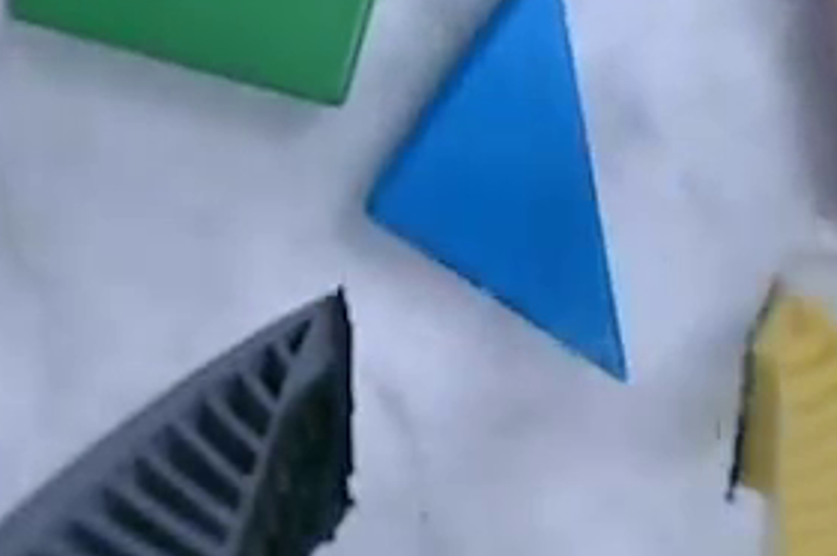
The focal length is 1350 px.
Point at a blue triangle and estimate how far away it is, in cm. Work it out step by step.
Pixel: (500, 174)
Edge pixels: (370, 198), (593, 159)
Size in the image = √((593 - 370)² + (198 - 159)²) = 226 px
Physical size ≈ 2.4 cm
Depth = focal length · physical size / size in the image = 1350 · 2.4 / 226 = 14.3 cm
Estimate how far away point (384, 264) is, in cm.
15.1
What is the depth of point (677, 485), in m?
0.16
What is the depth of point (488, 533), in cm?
15.6
